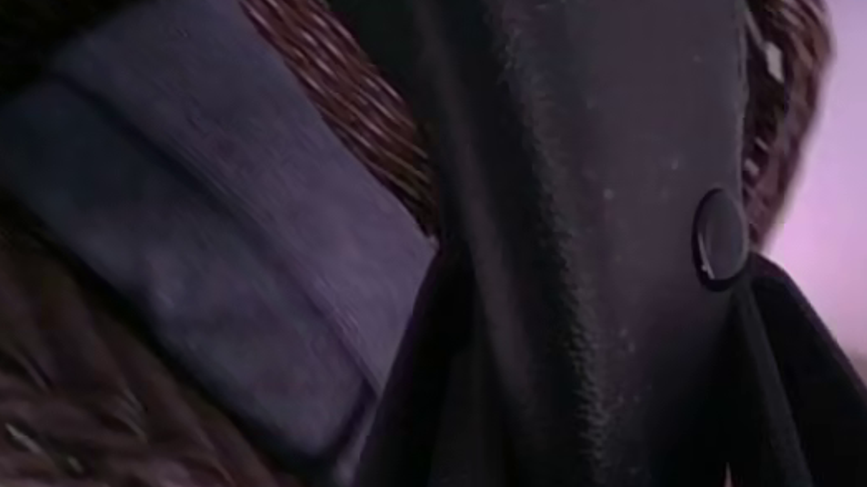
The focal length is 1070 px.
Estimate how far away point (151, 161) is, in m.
0.217
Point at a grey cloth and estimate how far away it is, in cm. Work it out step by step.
Pixel: (168, 154)
Edges: (143, 316), (342, 148)
Size in pixels = √((342 − 143)² + (316 − 148)²) = 260 px
True size ≈ 5.6 cm
Distance from the camera = focal length × true size / size in pixels = 1070 × 5.6 / 260 = 23.0 cm
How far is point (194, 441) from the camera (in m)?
0.206
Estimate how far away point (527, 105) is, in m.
0.088
